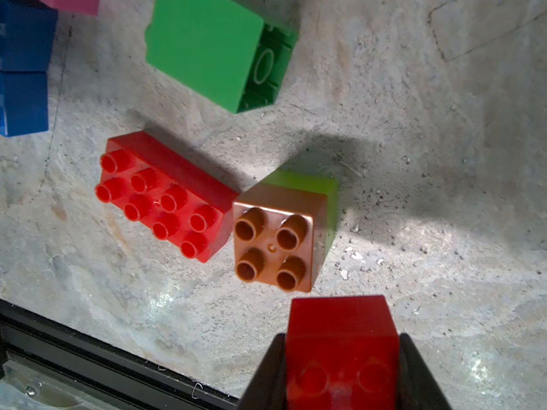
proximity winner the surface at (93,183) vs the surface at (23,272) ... The surface at (93,183).
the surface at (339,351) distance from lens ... 82 mm.
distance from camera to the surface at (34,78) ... 177 mm.
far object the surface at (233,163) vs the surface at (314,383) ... The surface at (233,163).
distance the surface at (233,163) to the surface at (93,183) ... 92 mm.
